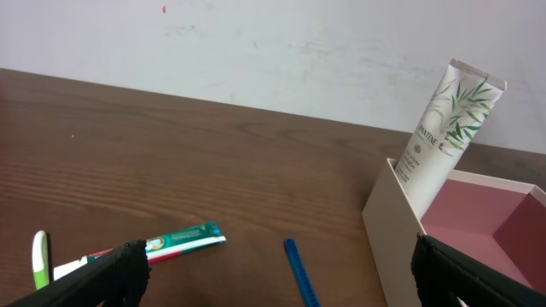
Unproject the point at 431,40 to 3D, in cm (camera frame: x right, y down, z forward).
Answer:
(30.3, -22.2, 53.5)

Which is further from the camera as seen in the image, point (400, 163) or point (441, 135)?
point (400, 163)

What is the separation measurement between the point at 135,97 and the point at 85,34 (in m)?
0.144

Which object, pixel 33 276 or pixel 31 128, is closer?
pixel 33 276

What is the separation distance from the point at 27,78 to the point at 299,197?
1.915ft

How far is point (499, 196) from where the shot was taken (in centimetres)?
33.9

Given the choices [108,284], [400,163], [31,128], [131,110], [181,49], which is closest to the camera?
[108,284]

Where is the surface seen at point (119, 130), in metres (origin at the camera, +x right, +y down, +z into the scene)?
(-0.251, -0.038, 0.441)

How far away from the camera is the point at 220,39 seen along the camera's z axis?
0.530m

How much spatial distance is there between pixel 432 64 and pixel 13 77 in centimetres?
82.8

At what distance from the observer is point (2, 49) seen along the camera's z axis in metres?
0.534

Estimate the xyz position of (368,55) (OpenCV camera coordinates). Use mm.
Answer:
(184, -196, 550)

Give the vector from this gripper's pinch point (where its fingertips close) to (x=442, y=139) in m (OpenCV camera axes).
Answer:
(0.153, -0.047, 0.157)

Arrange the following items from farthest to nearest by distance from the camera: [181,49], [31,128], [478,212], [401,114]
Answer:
[401,114] → [181,49] → [31,128] → [478,212]

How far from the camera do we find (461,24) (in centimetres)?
52.0

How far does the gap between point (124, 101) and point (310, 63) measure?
37.1 centimetres

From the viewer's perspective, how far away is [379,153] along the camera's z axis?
1.750 feet

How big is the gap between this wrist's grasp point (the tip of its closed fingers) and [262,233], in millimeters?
228

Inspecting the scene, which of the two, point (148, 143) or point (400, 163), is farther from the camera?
point (148, 143)

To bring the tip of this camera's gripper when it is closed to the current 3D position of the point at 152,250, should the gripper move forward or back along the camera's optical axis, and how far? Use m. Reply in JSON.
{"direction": "forward", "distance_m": 0.160}

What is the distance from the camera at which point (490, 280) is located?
63 millimetres

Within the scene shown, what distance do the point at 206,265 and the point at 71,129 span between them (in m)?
0.324

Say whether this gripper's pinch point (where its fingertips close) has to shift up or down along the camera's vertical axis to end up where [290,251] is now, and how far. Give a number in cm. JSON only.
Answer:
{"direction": "down", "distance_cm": 7.0}

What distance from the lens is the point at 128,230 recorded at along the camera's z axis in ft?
0.939

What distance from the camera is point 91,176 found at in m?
0.343

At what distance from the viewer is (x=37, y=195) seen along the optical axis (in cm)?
30.3

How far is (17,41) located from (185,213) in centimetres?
52.4
